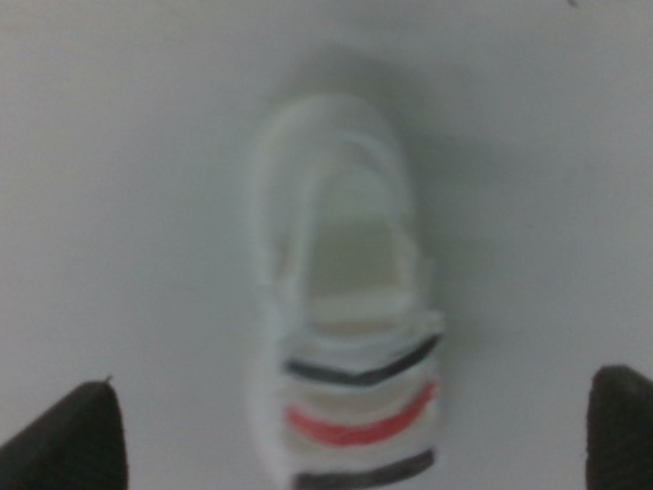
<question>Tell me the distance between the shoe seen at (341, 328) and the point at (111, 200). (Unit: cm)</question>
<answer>Around 7.3cm</answer>
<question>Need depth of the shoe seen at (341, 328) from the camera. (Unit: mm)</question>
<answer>Around 207mm</answer>
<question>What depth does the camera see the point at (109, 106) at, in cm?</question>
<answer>Around 20.6cm</answer>
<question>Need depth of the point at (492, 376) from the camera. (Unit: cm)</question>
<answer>Around 24.3cm</answer>
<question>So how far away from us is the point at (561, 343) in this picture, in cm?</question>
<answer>Around 24.3cm</answer>
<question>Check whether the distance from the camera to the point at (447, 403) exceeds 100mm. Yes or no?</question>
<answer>Yes</answer>
